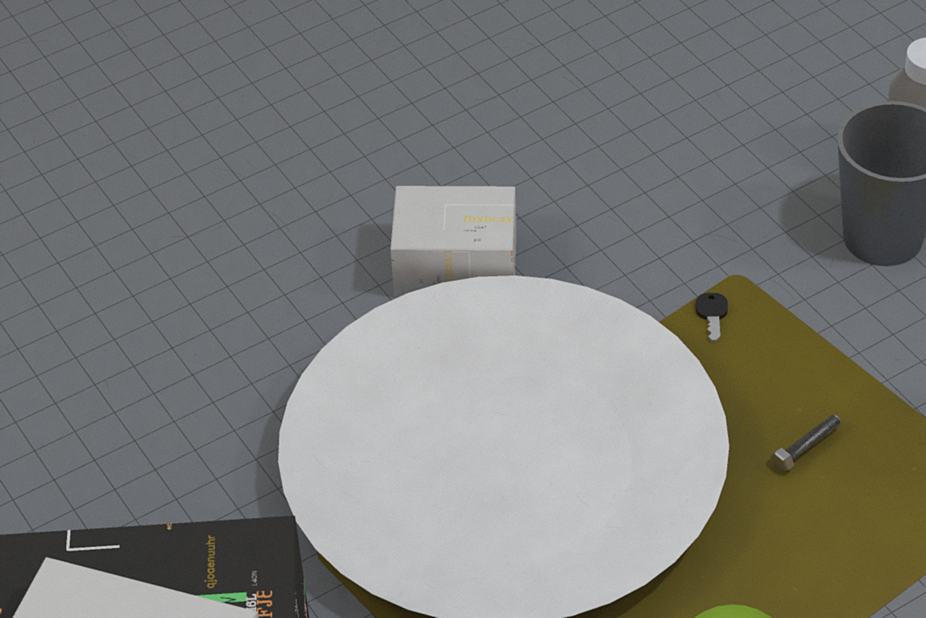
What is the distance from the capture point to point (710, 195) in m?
1.509

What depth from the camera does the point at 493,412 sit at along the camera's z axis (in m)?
1.385

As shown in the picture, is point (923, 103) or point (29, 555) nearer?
point (29, 555)

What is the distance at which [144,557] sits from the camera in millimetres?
1204

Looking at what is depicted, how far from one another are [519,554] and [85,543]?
250mm

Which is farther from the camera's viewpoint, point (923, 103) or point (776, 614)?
point (923, 103)

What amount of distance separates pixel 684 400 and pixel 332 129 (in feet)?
1.106

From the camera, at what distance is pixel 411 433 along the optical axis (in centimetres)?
137.6

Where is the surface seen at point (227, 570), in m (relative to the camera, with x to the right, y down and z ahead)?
(-0.120, 0.133, 1.196)

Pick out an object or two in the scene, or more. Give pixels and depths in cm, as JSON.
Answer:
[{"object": "key", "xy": [712, 312], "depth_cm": 143.4}, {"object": "plate", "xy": [503, 449], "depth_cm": 136.5}]

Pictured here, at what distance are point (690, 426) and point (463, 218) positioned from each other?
0.198 metres

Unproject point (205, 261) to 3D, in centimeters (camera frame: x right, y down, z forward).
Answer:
(-16.3, -3.0, 148.3)

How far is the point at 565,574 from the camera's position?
1296mm

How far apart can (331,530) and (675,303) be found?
27.5 centimetres

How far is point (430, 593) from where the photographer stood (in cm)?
128.1

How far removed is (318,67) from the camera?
160.5 centimetres

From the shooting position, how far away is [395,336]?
1.413m

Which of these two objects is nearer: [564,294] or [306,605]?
[306,605]
